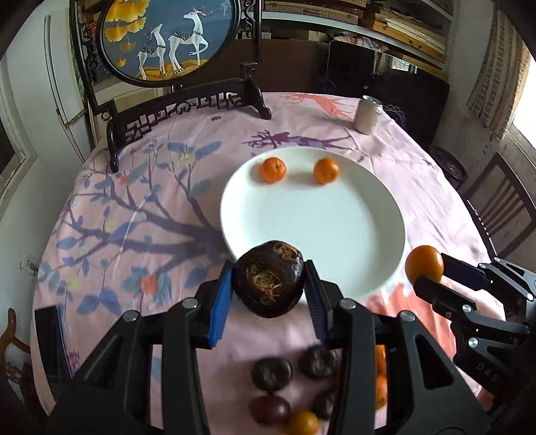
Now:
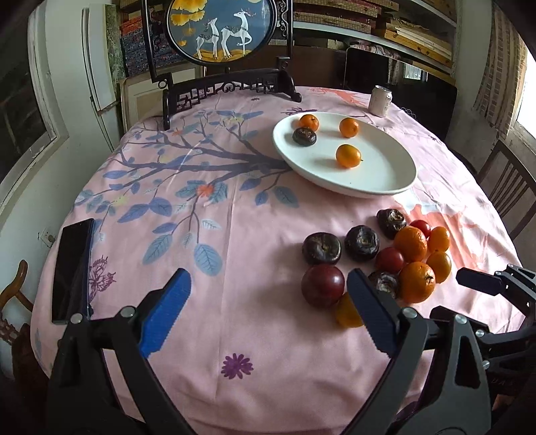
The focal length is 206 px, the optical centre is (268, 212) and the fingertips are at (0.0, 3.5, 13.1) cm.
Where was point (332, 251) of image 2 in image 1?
[281, 378]
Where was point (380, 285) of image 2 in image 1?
[328, 406]
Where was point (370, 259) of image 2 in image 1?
[325, 378]
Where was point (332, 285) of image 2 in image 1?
[277, 416]
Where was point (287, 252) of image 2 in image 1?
[236, 369]
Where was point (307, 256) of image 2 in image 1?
[255, 381]
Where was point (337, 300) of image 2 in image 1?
[287, 421]
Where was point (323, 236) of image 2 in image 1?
[272, 363]
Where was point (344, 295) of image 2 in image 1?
[295, 414]
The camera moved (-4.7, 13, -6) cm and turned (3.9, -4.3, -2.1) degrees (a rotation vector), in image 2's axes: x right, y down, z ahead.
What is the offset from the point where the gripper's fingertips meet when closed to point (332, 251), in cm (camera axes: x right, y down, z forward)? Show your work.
In image 1: (281, 378)
Lens distortion: too large to triangulate
Depth by eye ≈ 19.6 cm
Right of the camera ≈ 6.5 cm
Down from the camera ≈ 4.0 cm
Offset = (right, down, depth) − fingertips = (6.5, 4.0, 19.6) − (0.0, 3.5, 13.1) = (6.5, 0.5, 6.5) cm
Between the fingers? no
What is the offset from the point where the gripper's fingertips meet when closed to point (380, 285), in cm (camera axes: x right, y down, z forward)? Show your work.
In image 1: (328, 406)
Lens distortion: too large to triangulate
Depth by eye ≈ 16.9 cm
Right of the camera ≈ 10.8 cm
Down from the camera ≈ 7.1 cm
Offset = (right, down, depth) − fingertips = (10.8, 7.1, 16.9) − (0.0, 3.5, 13.1) = (10.8, 3.6, 3.8) cm
Between the fingers? no
